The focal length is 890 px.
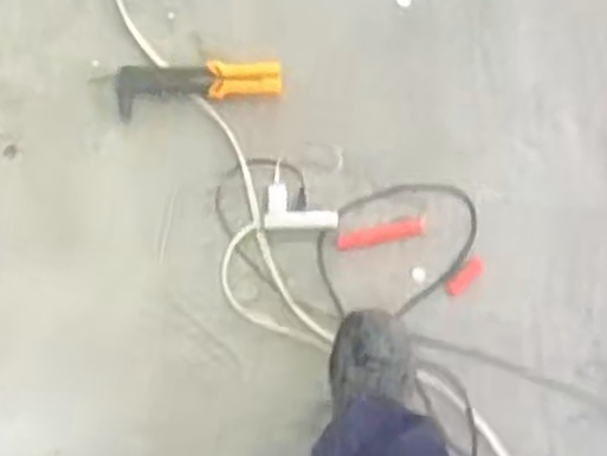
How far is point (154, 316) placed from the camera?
1407 millimetres

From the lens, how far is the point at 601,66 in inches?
58.66

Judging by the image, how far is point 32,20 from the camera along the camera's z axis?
1434 mm

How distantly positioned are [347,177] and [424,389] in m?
0.35

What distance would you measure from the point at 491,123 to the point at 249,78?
15.87 inches

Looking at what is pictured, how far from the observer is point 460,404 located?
1.41 metres

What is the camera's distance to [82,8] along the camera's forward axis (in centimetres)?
145.1

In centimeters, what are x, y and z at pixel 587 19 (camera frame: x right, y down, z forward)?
(46.4, -34.3, 148.8)

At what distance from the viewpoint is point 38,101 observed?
1.41 m

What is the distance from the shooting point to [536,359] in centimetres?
144.3

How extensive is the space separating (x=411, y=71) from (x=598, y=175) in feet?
1.13

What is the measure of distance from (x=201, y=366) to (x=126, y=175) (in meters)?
0.33

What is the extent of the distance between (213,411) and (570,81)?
78.9 centimetres

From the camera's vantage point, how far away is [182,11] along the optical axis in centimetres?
145.9

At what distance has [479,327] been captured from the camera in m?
1.44

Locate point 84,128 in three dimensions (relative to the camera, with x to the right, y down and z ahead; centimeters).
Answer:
(-35.4, -16.1, 140.9)

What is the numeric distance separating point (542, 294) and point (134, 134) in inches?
27.50

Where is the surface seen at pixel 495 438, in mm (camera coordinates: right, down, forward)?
(294, 324, 1419)
